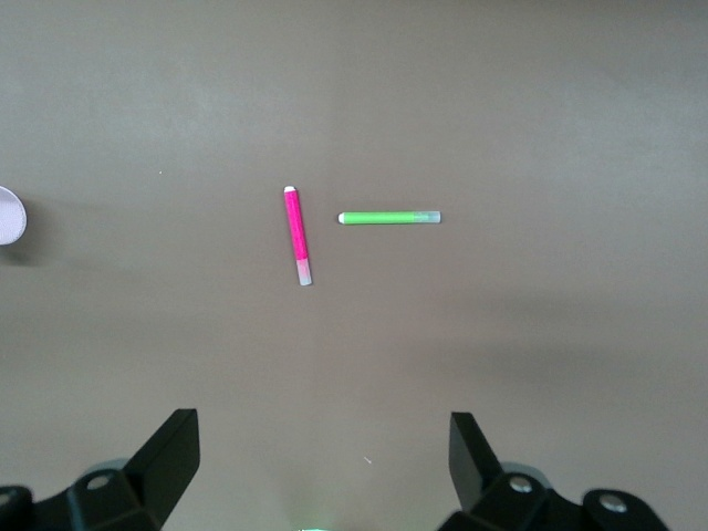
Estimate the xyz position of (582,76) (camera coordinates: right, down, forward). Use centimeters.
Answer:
(28.2, -23.8, 53.1)

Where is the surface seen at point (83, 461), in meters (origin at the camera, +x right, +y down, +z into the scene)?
(-0.422, 0.301, 0.654)

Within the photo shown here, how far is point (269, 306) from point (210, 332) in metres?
0.094

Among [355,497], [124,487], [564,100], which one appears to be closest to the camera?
[124,487]

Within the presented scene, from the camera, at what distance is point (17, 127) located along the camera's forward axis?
561 millimetres

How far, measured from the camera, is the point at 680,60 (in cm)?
52.4

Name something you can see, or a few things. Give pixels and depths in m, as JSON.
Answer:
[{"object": "green pen", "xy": [389, 218], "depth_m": 0.564}, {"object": "magenta pen", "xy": [297, 237], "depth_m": 0.570}]

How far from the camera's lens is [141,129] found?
558mm

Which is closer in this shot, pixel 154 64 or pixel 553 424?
pixel 154 64

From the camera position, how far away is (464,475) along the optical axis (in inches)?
5.08

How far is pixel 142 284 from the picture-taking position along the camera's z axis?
59.8 centimetres

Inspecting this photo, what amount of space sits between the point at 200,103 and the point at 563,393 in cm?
63.8

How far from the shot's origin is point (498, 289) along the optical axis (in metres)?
0.585

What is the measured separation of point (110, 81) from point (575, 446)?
82.1cm

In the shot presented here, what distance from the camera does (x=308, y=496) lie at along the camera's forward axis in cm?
65.6

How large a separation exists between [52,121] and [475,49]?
0.554 m

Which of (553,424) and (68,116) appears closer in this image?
(68,116)

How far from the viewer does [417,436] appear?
631 millimetres
